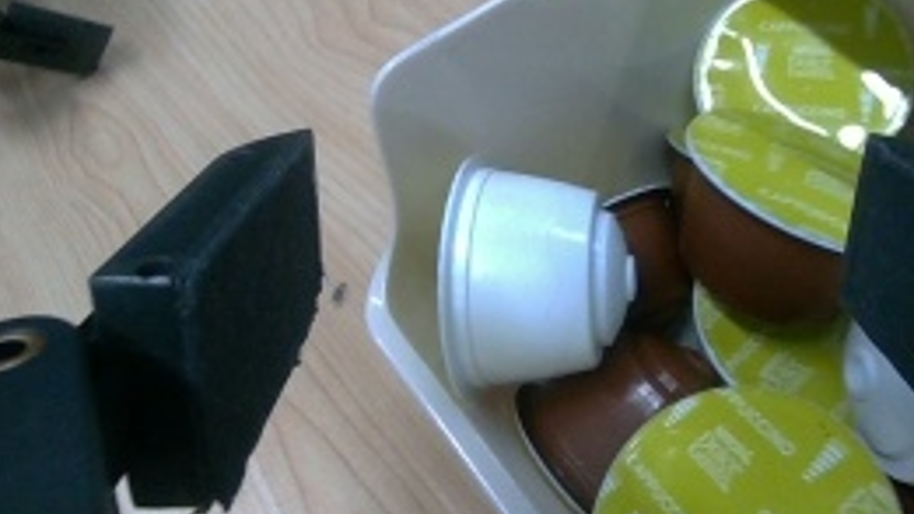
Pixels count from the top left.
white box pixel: 537,78
